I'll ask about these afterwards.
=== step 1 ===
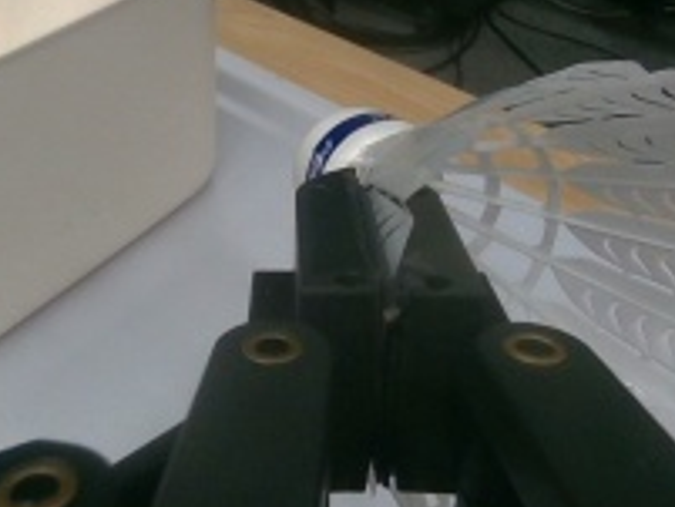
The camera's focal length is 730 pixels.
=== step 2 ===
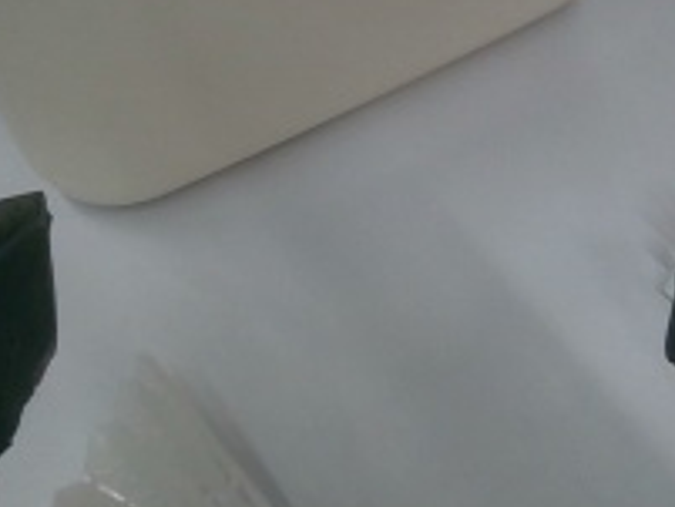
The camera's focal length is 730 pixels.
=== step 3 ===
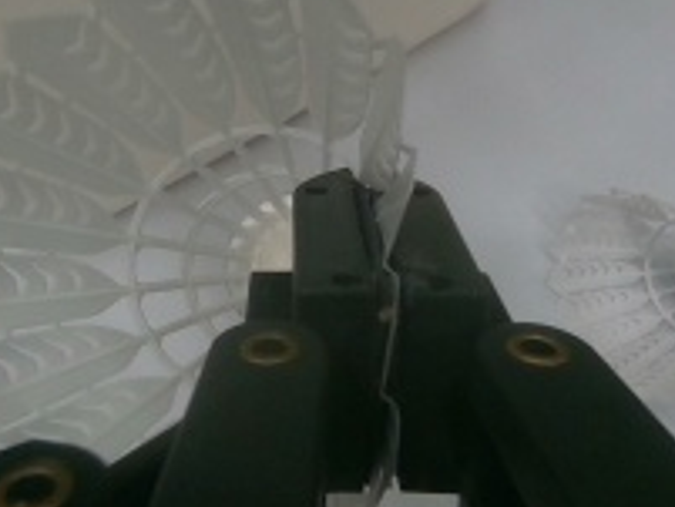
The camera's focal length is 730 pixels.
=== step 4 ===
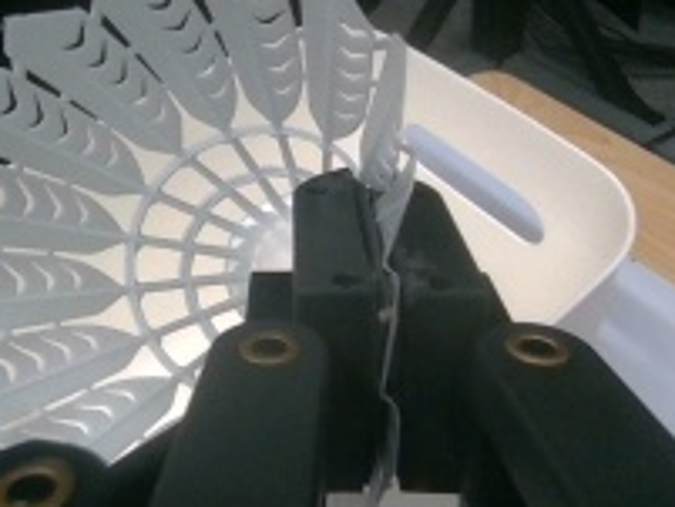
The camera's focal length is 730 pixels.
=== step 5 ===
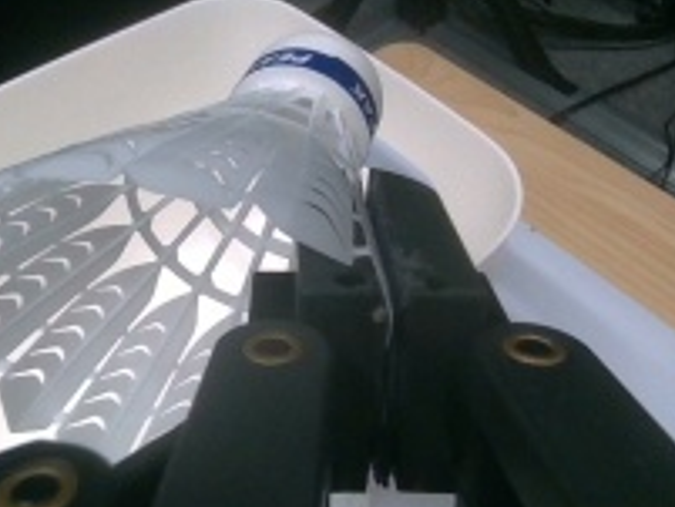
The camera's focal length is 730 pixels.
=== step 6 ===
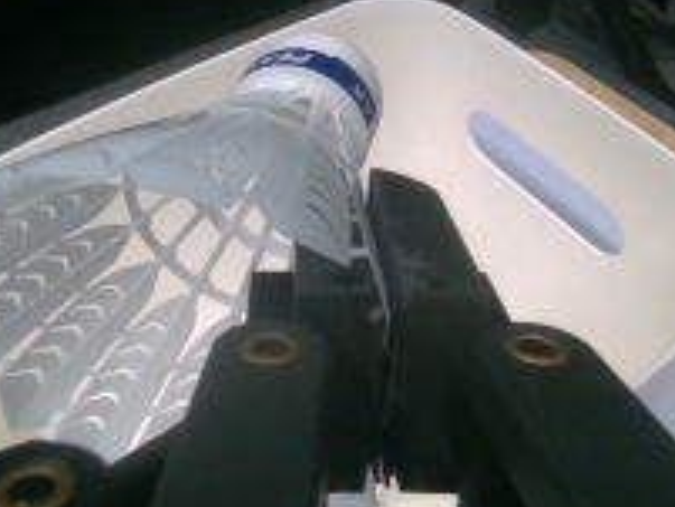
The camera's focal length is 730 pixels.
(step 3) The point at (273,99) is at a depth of 16.2 cm.
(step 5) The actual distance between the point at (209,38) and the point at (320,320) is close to 27.1 cm.
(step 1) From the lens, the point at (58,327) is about 34.5 cm away.
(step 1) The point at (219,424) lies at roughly 6.3 cm from the camera.
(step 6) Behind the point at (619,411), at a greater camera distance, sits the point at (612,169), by 19.3 cm.
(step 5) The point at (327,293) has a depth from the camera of 8.1 cm.
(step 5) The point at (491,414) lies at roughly 6.8 cm from the camera.
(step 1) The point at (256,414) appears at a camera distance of 6.4 cm.
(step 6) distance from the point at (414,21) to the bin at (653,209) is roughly 11.8 cm
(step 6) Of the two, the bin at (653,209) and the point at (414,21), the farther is the point at (414,21).
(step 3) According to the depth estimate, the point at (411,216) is 10.1 cm from the camera.
